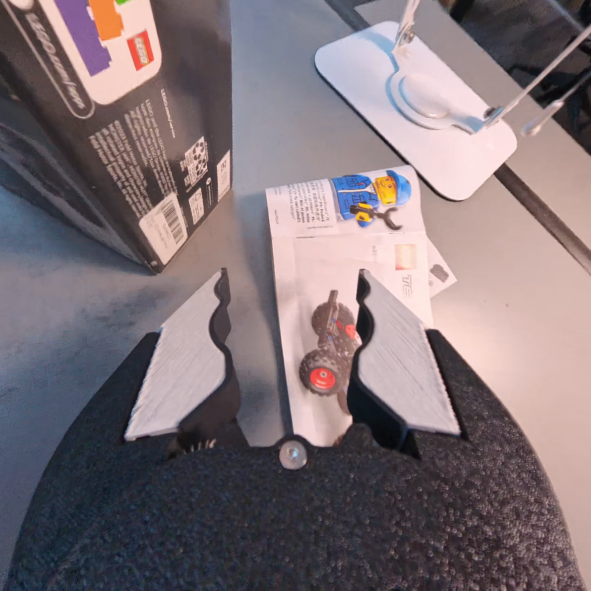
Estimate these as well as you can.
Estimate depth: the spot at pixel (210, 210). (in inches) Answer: 7.3 in from the camera.
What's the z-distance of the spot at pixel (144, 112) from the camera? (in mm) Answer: 90 mm or so.
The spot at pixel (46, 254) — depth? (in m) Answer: It's 0.159 m away.
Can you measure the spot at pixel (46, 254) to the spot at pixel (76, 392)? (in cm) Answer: Straight line: 9.0 cm.
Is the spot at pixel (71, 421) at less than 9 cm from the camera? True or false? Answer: False
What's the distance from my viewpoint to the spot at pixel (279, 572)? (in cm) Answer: Around 3.8 cm.
